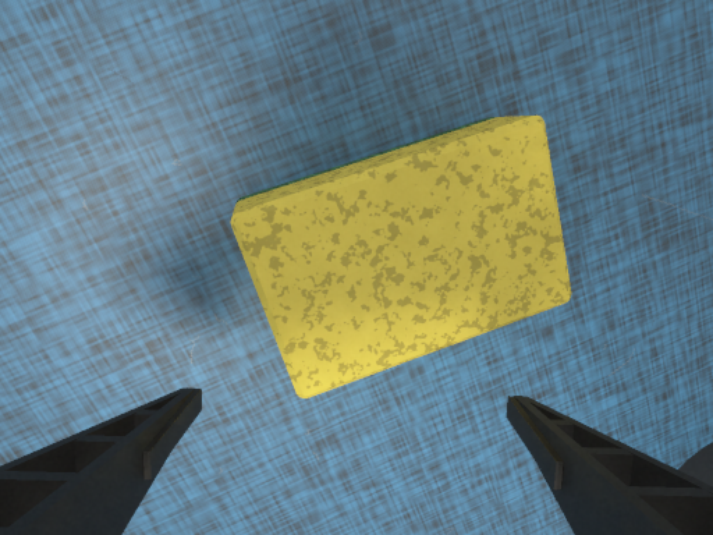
1. How far is the sponge at 405,250 from me, looking through this camera (cm)? A rough figure will do.
13
2. How far is the point at 705,401 from me, looking through this camera (cm)? A rough figure will do.
21
3. How far is the point at 347,73 from me, looking through this camera (cm)? A rough figure will do.
15
